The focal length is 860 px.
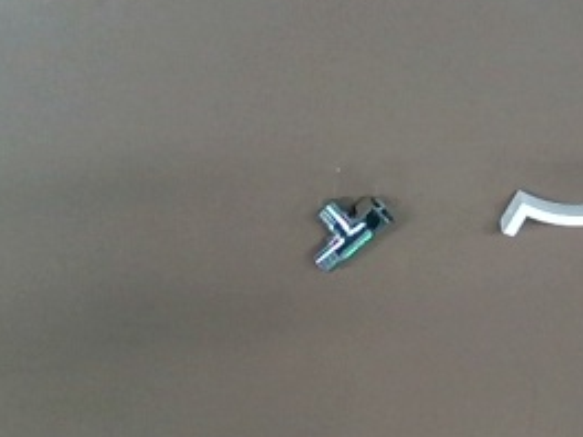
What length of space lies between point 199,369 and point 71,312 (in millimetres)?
99

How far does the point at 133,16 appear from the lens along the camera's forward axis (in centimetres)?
56.8

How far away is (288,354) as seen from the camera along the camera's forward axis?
61.2 cm

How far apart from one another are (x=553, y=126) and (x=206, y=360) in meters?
0.290

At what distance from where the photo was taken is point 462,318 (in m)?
0.585

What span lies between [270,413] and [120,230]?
167 millimetres

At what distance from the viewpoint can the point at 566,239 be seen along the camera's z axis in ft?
1.833

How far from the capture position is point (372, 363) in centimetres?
60.4

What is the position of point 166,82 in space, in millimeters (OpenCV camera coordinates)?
(-81, -91, 576)

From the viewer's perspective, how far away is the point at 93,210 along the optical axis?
608 mm

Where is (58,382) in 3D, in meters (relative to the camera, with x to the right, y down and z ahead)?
(-0.165, 0.116, 0.646)

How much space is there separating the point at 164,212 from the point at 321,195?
4.28 inches

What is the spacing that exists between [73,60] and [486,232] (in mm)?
298

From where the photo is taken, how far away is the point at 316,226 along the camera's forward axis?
0.584 metres

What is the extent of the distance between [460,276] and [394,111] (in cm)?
12.2

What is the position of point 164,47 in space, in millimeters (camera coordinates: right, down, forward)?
(-82, -113, 570)

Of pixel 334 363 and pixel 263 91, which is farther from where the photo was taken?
pixel 334 363

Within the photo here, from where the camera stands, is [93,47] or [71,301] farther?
[71,301]

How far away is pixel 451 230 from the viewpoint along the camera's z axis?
22.45 inches

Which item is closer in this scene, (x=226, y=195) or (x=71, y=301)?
(x=226, y=195)

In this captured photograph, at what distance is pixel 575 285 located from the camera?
1.857ft
